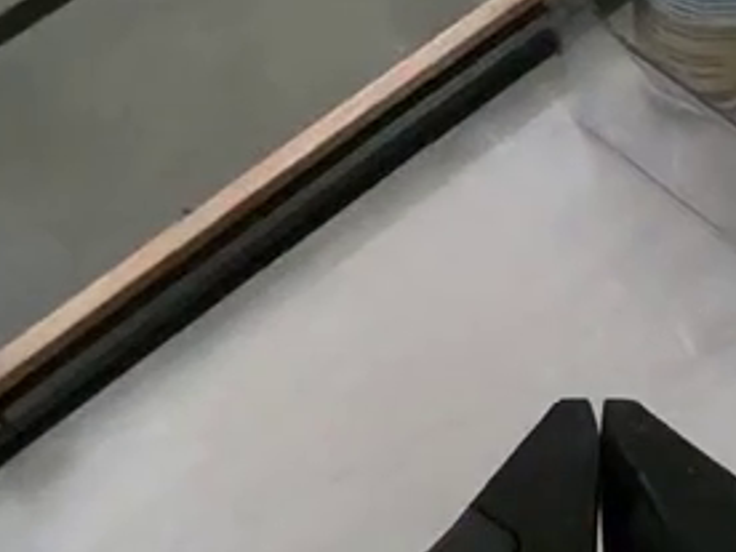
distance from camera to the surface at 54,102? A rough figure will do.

168 centimetres

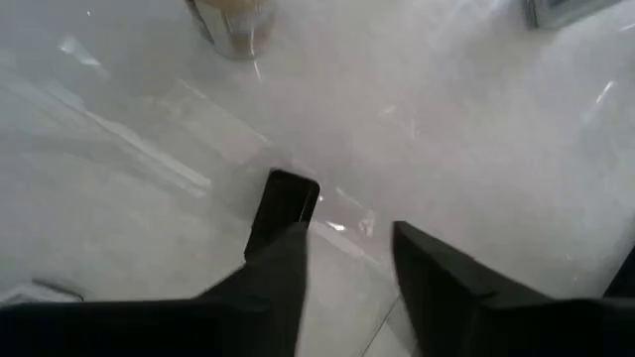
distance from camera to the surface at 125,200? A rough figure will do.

25 centimetres

